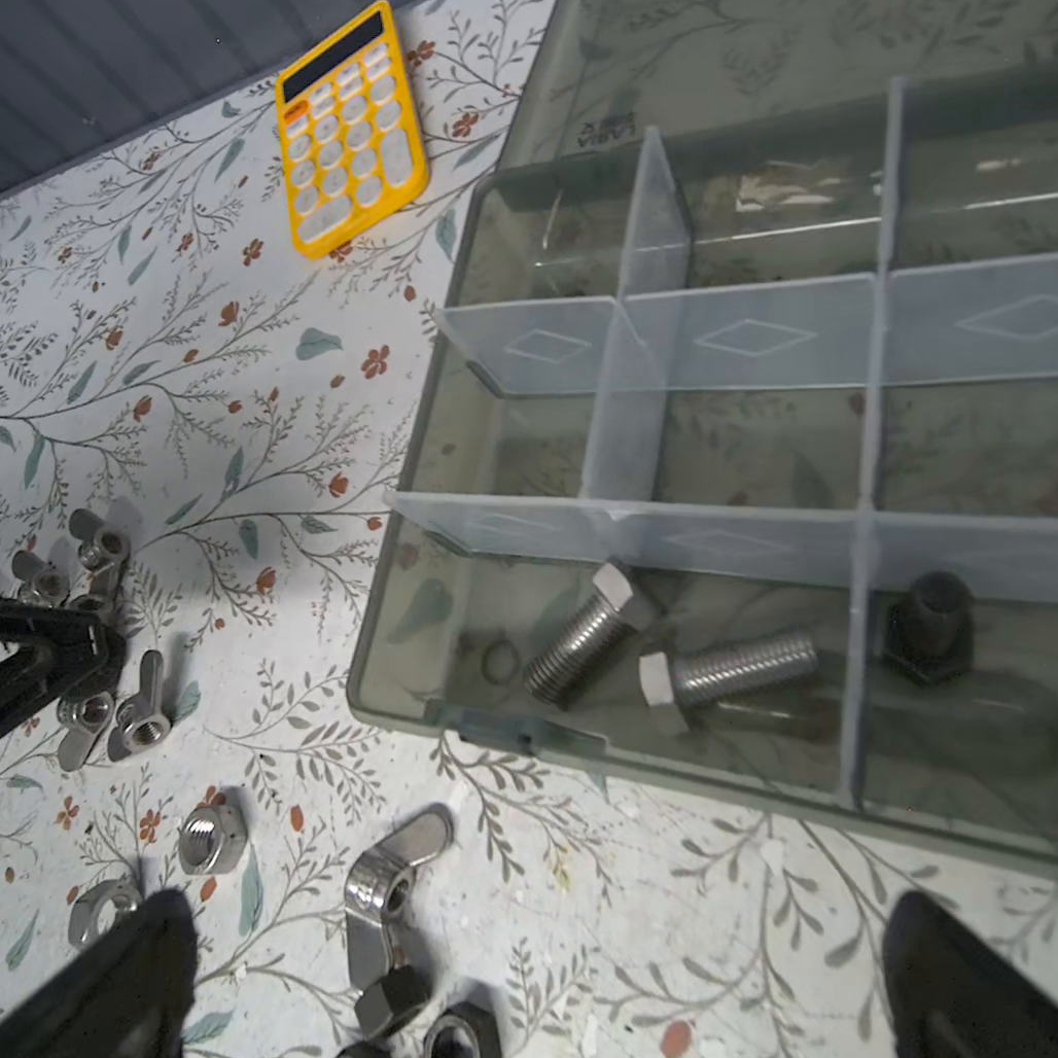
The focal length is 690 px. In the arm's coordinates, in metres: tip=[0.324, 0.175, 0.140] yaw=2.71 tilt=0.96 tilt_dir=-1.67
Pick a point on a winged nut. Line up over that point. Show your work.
Winged nut: pixel (389, 884)
Where the gripper would land: (721, 893)
Error right in the picture ≈ -0.107 m
Error up in the picture ≈ 0.003 m
Picture right, in the arm's axes = (cos(yaw), sin(yaw)) = (cos(2.71), sin(2.71)) = (-0.908, 0.418)
Picture up, in the arm's axes = (-sin(yaw), cos(yaw)) = (-0.418, -0.908)
Move = error right × picture right + error up × picture up = -0.107 × (-0.908, 0.418) + 0.003 × (-0.418, -0.908) = (0.096, -0.047) m
New position = tip + move = (0.324, 0.175) + (0.096, -0.047) = (0.420, 0.128) m
Length of the move = √(0.096² + (-0.047)²) = 0.107 m
Lined up before the move (within 0.02 m)? 0.107 ≥ 0.02, so no
